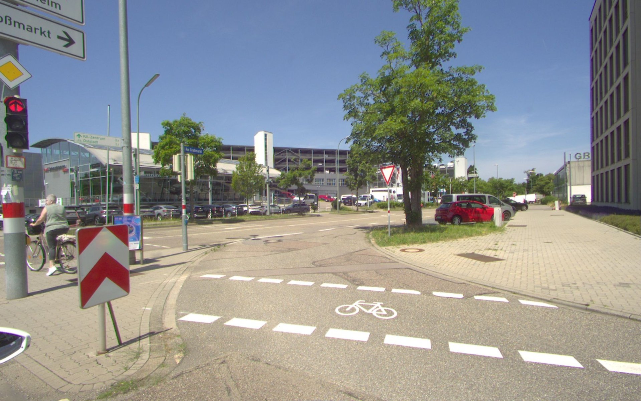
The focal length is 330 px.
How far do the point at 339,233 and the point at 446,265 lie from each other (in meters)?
9.25

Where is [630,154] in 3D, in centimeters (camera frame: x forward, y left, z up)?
(2725, -2575, 414)

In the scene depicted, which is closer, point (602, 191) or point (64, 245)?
point (64, 245)

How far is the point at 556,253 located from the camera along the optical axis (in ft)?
29.8

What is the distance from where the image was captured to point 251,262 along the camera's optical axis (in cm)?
879

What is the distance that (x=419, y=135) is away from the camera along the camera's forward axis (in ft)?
43.1

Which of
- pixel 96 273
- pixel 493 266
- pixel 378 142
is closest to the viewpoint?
pixel 96 273

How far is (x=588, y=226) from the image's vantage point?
53.4 ft

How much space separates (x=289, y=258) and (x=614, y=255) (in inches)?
337

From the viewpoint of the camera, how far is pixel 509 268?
25.2 feet

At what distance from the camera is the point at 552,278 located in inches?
262

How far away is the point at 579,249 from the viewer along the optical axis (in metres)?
9.57

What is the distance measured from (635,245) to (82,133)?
1552 cm

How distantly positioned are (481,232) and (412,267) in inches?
290

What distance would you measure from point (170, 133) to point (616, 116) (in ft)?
127

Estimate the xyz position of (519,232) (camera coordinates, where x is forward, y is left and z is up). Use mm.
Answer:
(14818, -8985, -1098)

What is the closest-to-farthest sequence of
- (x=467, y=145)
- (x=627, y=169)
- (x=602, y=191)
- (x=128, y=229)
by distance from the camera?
(x=128, y=229) → (x=467, y=145) → (x=627, y=169) → (x=602, y=191)

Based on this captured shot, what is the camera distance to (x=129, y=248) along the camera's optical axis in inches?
138

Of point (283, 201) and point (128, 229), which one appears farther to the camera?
point (283, 201)

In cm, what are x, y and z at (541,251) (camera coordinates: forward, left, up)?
(948, -637, -125)

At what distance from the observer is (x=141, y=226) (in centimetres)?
857

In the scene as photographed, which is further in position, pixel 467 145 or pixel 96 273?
pixel 467 145

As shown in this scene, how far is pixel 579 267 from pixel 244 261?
8129 millimetres
